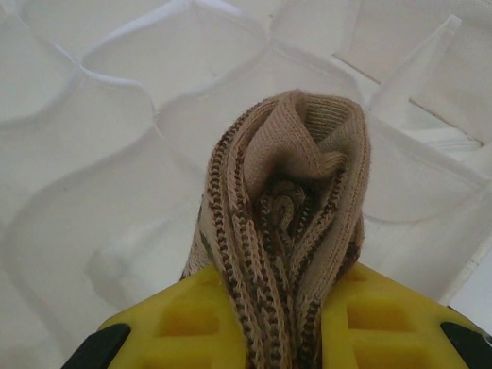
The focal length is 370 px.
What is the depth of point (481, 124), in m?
0.250
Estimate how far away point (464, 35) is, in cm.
21.6
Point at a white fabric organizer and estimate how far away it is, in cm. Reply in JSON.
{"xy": [128, 33], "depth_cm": 20.2}
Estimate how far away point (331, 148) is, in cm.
8.6
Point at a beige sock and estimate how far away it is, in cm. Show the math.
Location: (279, 225)
Edges: (200, 210), (359, 247)
Span in pixels = sqrt((359 - 200)^2 + (247 - 210)^2) = 163 px
True span ≈ 3.5 cm
Distance = focal length * true span / span in pixels = 370 * 3.5 / 163 = 7.9 cm
